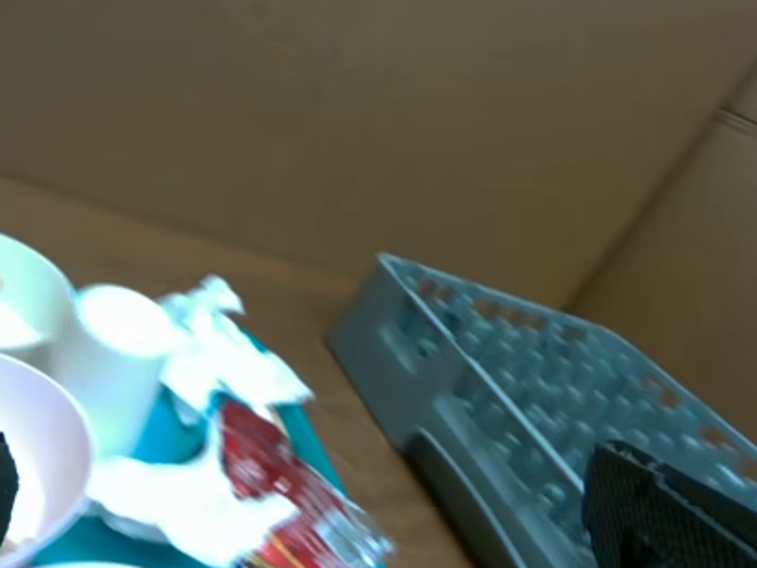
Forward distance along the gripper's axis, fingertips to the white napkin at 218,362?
About 28.6 cm, forward only.
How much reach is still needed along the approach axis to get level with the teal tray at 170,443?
About 21.1 cm along the axis.
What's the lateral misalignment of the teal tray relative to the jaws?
8.1 cm left.
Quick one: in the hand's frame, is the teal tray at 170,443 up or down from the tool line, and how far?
Shift 20.0 cm down.
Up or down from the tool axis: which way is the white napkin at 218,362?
It's down in the gripper's frame.
